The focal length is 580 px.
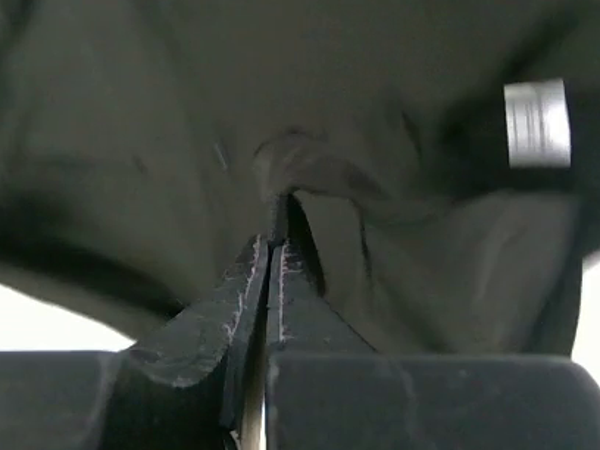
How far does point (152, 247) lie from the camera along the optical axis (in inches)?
20.69

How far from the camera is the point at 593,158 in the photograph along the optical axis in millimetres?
321

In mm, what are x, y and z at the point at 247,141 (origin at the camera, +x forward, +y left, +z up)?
(437, 40, 64)

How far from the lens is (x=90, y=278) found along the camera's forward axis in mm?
584

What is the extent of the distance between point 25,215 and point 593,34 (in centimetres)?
56.0

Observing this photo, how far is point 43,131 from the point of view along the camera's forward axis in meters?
0.565

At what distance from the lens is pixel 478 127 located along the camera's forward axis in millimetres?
346

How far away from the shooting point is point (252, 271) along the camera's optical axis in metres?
0.117

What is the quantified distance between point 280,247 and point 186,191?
361 mm

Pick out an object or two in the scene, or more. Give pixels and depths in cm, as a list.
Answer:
- small white neck label (536, 122): 33.0 cm
- shirt (180, 78): 45.3 cm

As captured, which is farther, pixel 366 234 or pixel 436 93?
pixel 366 234

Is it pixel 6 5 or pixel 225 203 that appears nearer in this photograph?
pixel 225 203

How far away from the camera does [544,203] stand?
0.339 meters

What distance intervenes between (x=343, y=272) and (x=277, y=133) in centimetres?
11.2

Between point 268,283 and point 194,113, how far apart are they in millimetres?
365

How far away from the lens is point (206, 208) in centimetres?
47.5

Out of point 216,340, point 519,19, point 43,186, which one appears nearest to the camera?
point 216,340

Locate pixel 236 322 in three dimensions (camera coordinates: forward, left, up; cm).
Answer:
(9.2, 1.0, -1.5)
